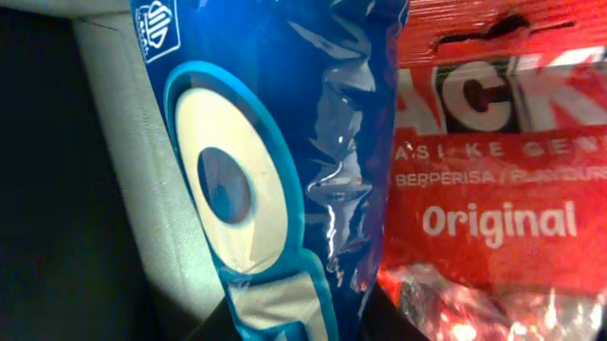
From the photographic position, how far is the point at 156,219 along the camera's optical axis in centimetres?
13.7

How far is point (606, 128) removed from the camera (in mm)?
84

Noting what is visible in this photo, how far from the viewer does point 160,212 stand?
13.6 centimetres

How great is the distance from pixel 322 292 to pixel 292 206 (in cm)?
1.7

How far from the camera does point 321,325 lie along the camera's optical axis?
5.8cm

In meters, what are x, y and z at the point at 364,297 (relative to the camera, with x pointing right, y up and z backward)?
(0.013, -0.026, -0.061)

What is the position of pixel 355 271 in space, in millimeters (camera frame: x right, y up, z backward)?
(10, -20, -59)

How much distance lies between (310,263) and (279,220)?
0.033 ft

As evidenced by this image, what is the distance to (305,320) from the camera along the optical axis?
58 mm

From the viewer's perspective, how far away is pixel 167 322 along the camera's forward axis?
15.1 centimetres

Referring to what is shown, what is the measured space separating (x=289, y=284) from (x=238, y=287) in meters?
0.010

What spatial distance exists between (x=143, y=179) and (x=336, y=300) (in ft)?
0.352

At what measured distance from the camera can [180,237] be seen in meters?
0.138

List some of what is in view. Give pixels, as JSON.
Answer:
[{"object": "blue packet", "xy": [276, 170]}, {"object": "red packet", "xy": [493, 190]}]

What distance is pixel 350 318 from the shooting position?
0.205 ft
